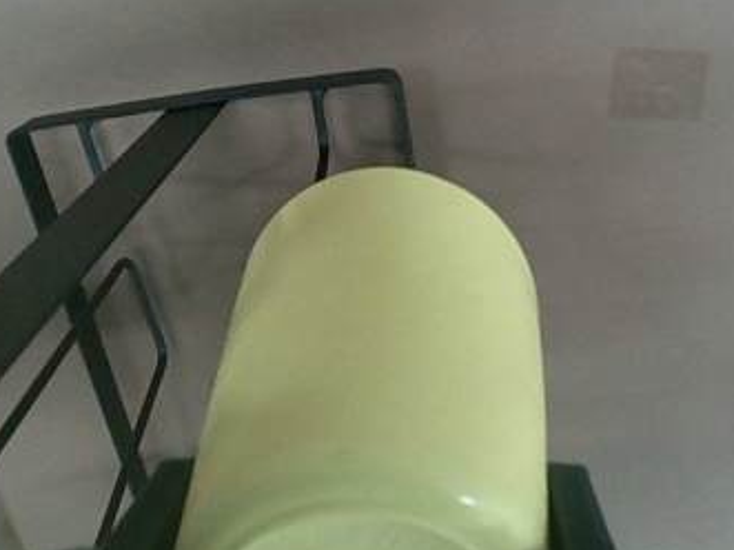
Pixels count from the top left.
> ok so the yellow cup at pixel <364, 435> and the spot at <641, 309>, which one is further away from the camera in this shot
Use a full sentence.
Of the pair the yellow cup at pixel <364, 435> and the spot at <641, 309>, the one farther out is the spot at <641, 309>.
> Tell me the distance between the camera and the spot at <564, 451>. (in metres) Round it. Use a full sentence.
The spot at <564, 451> has a depth from the camera of 0.33 m.
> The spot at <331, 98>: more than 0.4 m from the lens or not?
no
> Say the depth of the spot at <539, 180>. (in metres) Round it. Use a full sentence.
The distance from the camera to the spot at <539, 180> comes out to 0.28 m.
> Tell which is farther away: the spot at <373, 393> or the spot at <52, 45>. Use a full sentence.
Between the spot at <52, 45> and the spot at <373, 393>, the one that lies farther from the camera is the spot at <52, 45>.
